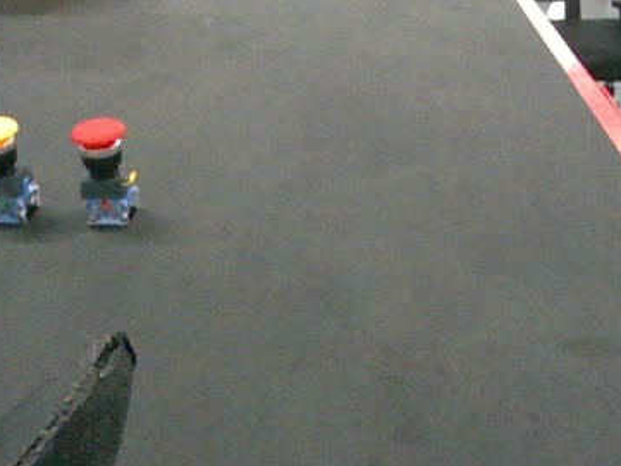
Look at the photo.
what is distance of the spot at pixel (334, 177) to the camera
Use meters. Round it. Around 0.62 meters.
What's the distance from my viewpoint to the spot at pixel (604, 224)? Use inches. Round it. I'd say 21 inches.
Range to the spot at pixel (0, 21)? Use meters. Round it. The spot at pixel (0, 21) sits about 1.04 meters away.
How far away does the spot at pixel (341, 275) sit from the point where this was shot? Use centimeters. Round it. Close to 49 centimeters.
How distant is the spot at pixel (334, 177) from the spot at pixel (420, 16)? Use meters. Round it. About 0.55 meters, straight-line.
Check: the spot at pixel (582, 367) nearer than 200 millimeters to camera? no
